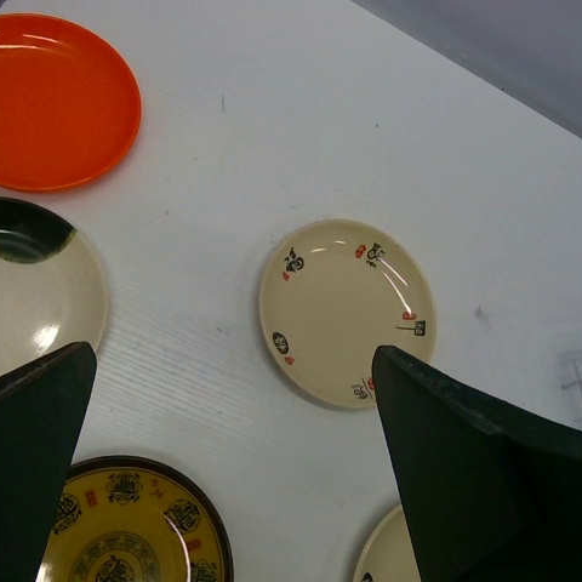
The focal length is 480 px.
Since the cream plate @ <343, 294> won't move, the orange plate @ <30, 100> must go to the right in the image to meet it.
If the cream plate @ <343, 294> were picked up and set down at the patched plate @ <132, 521>, it would have traveled across the image to the left.
The side of the image the speckled plate @ <386, 560> must move toward to reach the orange plate @ <30, 100> is the left.
Sliding the orange plate @ <30, 100> over to the speckled plate @ <386, 560> would move it in the image in this vertical direction: down.
